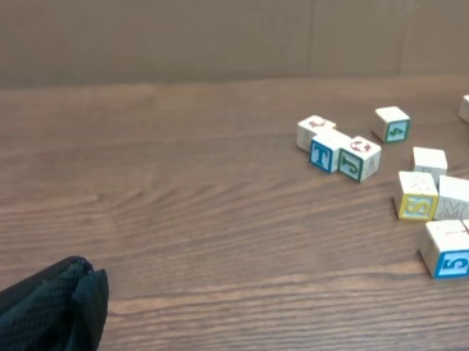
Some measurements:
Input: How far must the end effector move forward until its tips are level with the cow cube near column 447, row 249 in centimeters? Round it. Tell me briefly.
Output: 16 cm ahead.
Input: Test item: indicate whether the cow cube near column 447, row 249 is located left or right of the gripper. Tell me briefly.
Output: I'd say right.
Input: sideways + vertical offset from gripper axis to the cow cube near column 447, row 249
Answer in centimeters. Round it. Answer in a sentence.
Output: It's 11 cm to the right and 13 cm down in the gripper's frame.
